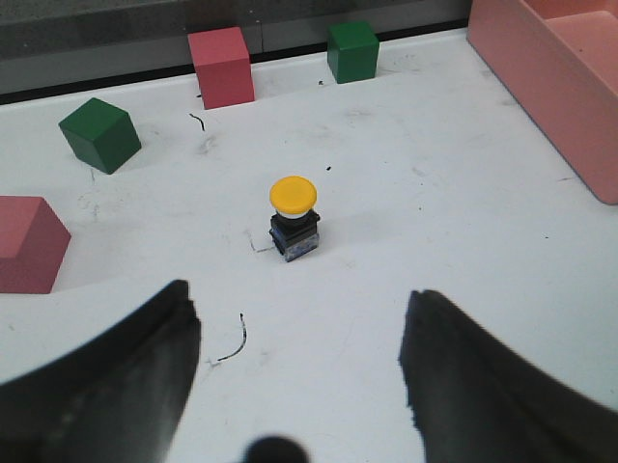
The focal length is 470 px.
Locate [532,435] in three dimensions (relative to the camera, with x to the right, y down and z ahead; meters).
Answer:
(0.032, 0.032, 0.068)

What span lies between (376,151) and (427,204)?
0.08m

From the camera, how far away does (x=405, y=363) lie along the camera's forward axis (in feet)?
0.38

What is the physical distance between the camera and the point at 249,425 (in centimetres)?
34.1

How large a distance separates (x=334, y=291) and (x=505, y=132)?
0.27 metres

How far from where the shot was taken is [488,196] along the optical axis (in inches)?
18.42

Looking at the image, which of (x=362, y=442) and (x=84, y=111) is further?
(x=84, y=111)

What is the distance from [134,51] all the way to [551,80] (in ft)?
1.49

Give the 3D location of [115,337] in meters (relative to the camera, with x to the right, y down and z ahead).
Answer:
(-0.035, 0.023, 0.085)

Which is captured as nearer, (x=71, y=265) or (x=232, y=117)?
(x=71, y=265)

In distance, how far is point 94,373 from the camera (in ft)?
0.24

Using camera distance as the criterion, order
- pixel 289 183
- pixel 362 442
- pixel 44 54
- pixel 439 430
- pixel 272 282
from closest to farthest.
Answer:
1. pixel 439 430
2. pixel 362 442
3. pixel 289 183
4. pixel 272 282
5. pixel 44 54

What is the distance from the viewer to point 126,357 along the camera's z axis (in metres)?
0.08

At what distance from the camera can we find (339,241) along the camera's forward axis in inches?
17.20

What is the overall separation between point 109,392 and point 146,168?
447 mm

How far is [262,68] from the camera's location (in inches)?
23.29

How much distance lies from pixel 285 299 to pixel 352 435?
0.384 feet

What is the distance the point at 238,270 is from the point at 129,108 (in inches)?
10.16

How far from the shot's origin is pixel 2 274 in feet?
1.25

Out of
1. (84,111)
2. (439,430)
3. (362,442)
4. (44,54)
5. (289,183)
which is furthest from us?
(44,54)

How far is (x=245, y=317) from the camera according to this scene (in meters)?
0.39

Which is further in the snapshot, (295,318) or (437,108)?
(437,108)

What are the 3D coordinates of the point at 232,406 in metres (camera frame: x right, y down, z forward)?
(-0.057, 0.144, 0.349)
